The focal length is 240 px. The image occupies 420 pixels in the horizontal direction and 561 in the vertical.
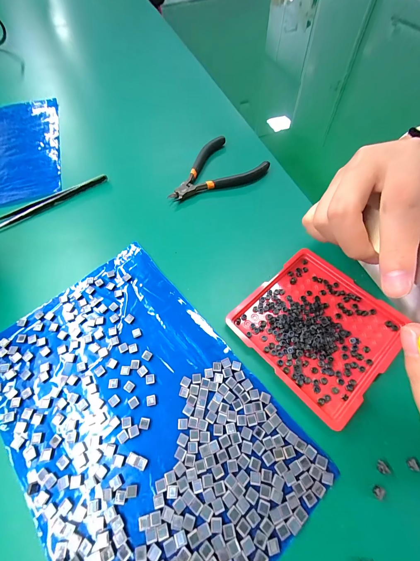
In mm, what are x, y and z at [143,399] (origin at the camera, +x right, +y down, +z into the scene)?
(-46, 82, 167)

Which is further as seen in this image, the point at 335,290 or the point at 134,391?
the point at 335,290

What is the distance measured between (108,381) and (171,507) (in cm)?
8.4

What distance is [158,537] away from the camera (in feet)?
0.432

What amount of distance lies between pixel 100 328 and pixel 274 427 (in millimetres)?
145

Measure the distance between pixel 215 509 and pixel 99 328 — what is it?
0.140 metres

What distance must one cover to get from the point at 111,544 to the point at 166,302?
144 millimetres

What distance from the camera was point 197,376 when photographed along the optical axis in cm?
17.1

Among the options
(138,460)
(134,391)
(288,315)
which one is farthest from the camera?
(288,315)

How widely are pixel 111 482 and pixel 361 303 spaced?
0.698 feet

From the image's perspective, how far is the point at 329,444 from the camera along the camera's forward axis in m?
0.151

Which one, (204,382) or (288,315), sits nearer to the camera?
(204,382)

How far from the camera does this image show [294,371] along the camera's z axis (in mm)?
170

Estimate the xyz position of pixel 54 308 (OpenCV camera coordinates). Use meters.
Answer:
(-0.130, 0.024, 0.203)

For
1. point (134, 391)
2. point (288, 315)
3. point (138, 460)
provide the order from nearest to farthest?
1. point (138, 460)
2. point (134, 391)
3. point (288, 315)

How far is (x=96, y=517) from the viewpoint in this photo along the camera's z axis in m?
0.137

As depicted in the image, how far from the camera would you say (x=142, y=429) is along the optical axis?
15.7 centimetres

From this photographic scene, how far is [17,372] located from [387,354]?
0.266 m

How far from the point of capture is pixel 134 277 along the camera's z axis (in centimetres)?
21.6

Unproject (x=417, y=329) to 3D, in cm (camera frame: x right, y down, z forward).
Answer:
(9.8, 2.3, 11.4)

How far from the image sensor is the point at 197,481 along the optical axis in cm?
14.3

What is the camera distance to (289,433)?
5.99 inches

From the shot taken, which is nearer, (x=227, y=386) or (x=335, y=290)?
(x=227, y=386)
